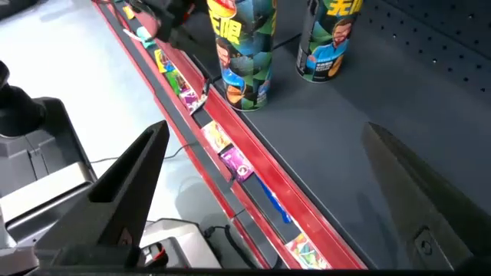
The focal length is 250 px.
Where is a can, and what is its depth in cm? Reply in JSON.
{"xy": [331, 15], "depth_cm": 28.2}
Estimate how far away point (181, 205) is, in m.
1.24
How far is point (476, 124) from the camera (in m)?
0.33
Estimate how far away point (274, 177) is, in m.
0.33
